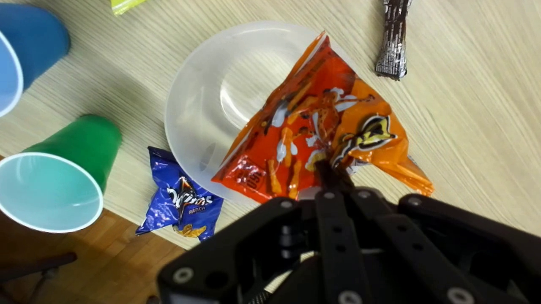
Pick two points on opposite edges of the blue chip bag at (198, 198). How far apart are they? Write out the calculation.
Actual size ≈ 8.9 cm
Edges: (156, 192), (222, 202)
Size in pixels = sqrt((222 - 156)^2 + (202 - 192)^2) = 67 px
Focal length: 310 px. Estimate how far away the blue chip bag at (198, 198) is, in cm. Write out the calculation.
Distance = focal length * actual size / size in pixels = 310 * 8.9 / 67 = 41.2 cm
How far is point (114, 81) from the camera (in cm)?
35.4
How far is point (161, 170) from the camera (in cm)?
36.1
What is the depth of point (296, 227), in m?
0.119
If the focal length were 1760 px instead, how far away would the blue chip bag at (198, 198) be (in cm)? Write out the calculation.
Distance = focal length * actual size / size in pixels = 1760 * 8.9 / 67 = 233.8 cm
